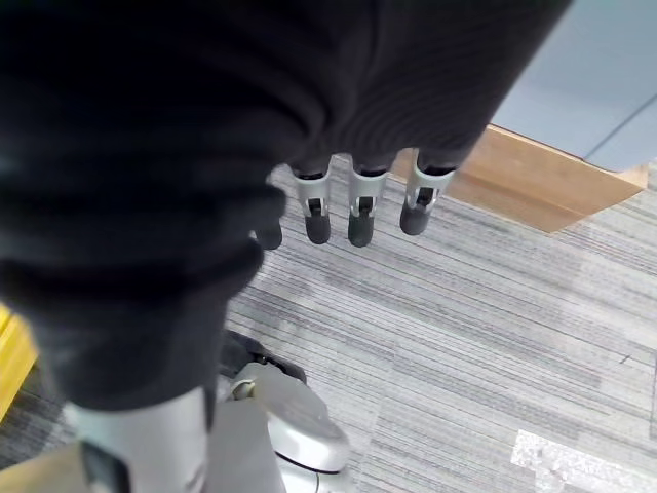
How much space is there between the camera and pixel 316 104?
6.5 cm

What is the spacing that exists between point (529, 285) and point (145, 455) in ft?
2.293

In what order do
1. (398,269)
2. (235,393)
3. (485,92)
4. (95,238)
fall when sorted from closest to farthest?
1. (95,238)
2. (485,92)
3. (235,393)
4. (398,269)

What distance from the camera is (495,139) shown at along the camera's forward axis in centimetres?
46.9

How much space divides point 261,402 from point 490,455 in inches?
17.57

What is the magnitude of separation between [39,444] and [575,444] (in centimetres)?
85.8

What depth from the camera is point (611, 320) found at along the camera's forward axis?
0.615 meters

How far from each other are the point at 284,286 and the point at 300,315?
0.059m

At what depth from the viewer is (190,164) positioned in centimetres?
5.2

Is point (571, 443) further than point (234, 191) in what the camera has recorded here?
Yes

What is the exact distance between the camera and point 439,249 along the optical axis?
2.015 feet

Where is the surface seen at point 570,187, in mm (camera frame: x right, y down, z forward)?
(404, -117, 510)

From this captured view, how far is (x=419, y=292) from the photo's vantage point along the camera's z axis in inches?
23.26

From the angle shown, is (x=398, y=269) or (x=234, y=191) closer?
(x=234, y=191)

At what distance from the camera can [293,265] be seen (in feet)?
1.902

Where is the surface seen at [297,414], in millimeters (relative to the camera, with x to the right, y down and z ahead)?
(-16, 154, 328)

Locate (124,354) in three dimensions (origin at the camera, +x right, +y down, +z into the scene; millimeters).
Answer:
(-38, 19, 65)

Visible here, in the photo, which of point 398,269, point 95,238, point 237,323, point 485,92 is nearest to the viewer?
point 95,238

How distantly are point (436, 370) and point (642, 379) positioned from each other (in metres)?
0.402

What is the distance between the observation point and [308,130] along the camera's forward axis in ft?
0.234

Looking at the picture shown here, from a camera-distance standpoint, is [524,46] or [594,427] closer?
[524,46]

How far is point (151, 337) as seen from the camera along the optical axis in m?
0.065

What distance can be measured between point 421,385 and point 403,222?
0.447 metres
